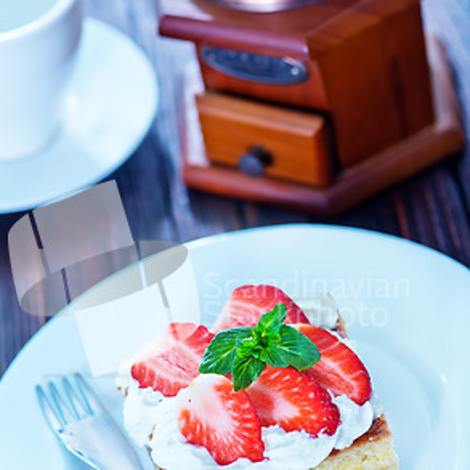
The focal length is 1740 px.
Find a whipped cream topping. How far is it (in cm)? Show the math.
Location: (278, 441)
Edges: (140, 445), (377, 413)
Apparent size = sqrt((377 - 140)**2 + (445 - 413)**2) = 239 px
Actual size ~ 9.7 cm
Distance = focal length * actual size / apparent size = 1740 * 9.7 / 239 = 70.6 cm
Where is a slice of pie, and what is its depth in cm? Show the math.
Location: (257, 421)
Edges: (119, 382), (395, 453)
Apparent size = sqrt((395 - 119)**2 + (453 - 382)**2) = 285 px
Actual size ~ 11.6 cm
Distance = focal length * actual size / apparent size = 1740 * 11.6 / 285 = 70.8 cm
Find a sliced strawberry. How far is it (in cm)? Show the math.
Location: (255, 307)
Edges: (220, 313), (297, 305)
Apparent size = sqrt((297 - 220)**2 + (313 - 305)**2) = 77 px
Actual size ~ 3.3 cm
Distance = focal length * actual size / apparent size = 1740 * 3.3 / 77 = 74.6 cm
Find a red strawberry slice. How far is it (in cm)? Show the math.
Location: (220, 419)
Edges: (190, 387), (257, 461)
Apparent size = sqrt((257 - 190)**2 + (461 - 387)**2) = 100 px
Actual size ~ 4.0 cm
Distance = focal length * actual size / apparent size = 1740 * 4.0 / 100 = 69.6 cm
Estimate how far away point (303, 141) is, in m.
0.837
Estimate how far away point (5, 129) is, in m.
0.877
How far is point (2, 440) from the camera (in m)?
0.749
